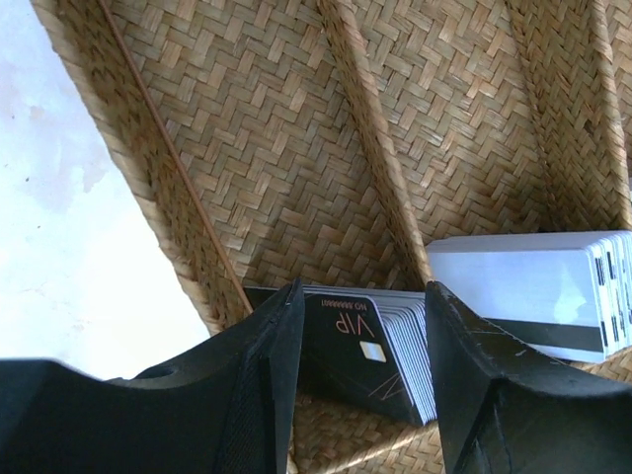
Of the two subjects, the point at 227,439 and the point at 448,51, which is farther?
the point at 448,51

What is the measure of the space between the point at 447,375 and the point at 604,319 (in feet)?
0.35

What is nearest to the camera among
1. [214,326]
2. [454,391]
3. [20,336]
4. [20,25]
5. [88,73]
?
[454,391]

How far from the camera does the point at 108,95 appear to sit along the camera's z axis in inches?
5.99

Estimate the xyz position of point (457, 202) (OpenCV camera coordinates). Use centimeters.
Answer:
(7.3, -1.8, 21.4)

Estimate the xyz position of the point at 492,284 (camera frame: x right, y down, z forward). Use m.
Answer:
(0.081, 0.022, 0.188)

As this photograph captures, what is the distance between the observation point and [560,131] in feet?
0.60

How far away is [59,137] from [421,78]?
0.539 feet

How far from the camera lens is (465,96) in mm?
199

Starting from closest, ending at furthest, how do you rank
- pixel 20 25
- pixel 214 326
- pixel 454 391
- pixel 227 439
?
1. pixel 227 439
2. pixel 454 391
3. pixel 214 326
4. pixel 20 25

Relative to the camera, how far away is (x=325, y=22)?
183 millimetres

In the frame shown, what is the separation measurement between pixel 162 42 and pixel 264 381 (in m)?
0.16

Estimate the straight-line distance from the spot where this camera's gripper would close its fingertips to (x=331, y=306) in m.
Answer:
0.03

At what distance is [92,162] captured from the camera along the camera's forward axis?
0.666ft

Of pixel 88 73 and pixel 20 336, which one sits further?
pixel 20 336

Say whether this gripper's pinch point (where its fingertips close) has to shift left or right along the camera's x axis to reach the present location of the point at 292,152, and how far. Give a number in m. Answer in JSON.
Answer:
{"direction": "left", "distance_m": 0.027}

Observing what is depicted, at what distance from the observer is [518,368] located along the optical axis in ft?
0.23

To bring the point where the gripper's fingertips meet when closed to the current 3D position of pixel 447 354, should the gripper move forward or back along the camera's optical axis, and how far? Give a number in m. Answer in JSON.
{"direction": "back", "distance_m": 0.046}

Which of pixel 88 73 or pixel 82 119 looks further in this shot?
pixel 82 119

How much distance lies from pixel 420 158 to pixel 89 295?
0.18 meters

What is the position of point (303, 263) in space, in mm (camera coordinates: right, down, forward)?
(-6, 13, 219)

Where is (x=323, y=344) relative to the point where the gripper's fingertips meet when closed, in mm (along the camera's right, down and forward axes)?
(-13, 28, 43)

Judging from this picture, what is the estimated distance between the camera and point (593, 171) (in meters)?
0.17

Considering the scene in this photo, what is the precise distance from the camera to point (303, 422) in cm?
21.4

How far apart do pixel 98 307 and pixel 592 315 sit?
0.23 metres

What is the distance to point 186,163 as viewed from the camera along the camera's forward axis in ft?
0.66

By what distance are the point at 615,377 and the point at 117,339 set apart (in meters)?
0.29
